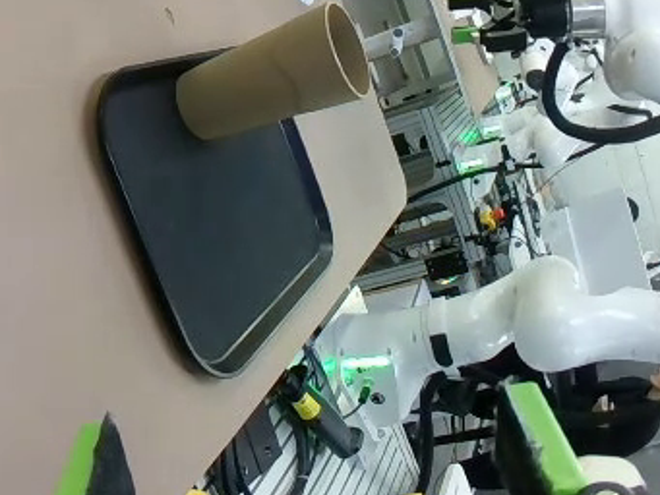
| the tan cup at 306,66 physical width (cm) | 7.1 |
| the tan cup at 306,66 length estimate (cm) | 17.2 |
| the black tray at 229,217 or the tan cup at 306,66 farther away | black tray |
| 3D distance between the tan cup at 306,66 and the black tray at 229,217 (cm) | 17.3 |
